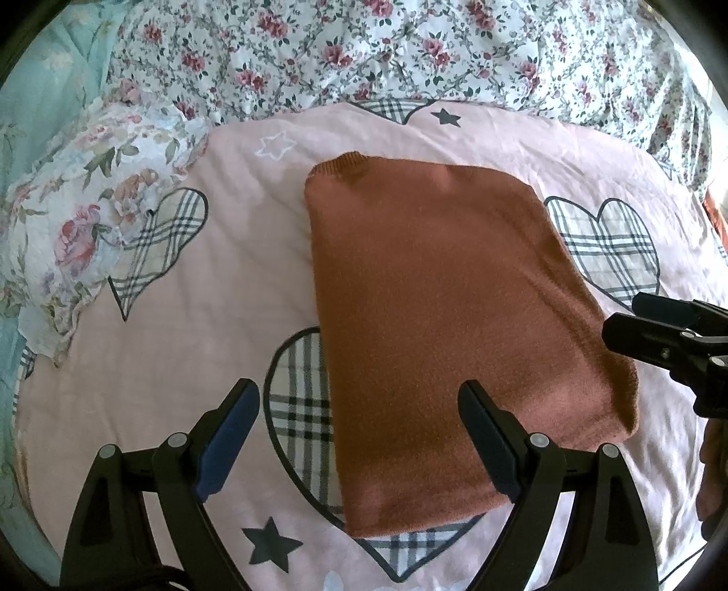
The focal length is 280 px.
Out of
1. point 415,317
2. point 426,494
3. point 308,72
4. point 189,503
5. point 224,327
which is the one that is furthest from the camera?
point 308,72

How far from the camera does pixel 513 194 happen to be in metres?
0.23

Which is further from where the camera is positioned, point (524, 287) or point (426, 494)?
point (524, 287)

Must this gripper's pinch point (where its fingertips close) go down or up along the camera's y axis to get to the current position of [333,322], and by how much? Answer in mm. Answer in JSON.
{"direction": "up", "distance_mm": 24}

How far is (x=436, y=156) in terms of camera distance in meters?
0.29

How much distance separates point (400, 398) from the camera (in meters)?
0.16

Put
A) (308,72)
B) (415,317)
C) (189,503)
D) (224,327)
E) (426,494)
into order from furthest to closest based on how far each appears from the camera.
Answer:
(308,72)
(224,327)
(415,317)
(426,494)
(189,503)

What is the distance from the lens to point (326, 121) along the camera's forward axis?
333mm

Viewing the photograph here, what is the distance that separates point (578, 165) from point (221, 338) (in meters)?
0.52

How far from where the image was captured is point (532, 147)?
305 mm

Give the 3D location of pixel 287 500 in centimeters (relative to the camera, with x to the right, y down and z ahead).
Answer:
(-4.9, 13.5, 15.6)

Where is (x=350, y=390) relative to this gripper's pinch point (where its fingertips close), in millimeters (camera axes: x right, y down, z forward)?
(-4, 16, 33)

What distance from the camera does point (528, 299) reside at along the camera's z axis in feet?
0.59

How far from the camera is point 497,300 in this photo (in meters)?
0.18

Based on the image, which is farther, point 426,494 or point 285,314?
point 285,314

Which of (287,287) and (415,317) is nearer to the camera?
(415,317)

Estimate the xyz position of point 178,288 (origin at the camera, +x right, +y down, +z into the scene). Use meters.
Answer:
(-0.187, -0.018, 0.249)

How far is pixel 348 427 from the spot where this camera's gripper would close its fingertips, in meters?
0.05

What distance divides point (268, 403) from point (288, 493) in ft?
0.23

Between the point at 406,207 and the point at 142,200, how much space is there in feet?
1.24

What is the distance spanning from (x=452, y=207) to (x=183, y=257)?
0.28 m

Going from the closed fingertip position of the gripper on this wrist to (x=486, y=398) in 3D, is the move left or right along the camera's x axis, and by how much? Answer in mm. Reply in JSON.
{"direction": "right", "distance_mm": 49}

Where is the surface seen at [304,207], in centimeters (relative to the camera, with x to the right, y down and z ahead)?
(-5.6, -10.4, 28.1)

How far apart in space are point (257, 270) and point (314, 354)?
0.10 meters

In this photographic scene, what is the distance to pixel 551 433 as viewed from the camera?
0.14 meters

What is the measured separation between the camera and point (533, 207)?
0.22 m

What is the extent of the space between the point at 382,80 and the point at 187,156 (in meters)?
0.32
